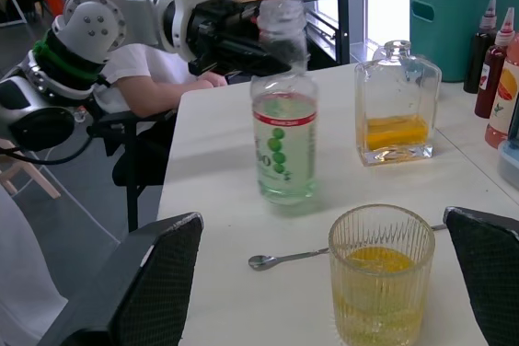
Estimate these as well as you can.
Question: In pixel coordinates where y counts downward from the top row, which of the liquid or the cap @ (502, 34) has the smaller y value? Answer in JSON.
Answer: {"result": "the cap"}

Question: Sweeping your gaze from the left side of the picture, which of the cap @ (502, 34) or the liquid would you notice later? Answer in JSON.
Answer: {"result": "the cap"}

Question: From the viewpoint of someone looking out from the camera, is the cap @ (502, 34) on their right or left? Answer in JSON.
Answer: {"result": "right"}

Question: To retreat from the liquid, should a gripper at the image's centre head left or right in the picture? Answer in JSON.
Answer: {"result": "left"}

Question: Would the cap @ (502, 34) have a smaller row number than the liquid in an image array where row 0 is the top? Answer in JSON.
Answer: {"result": "yes"}

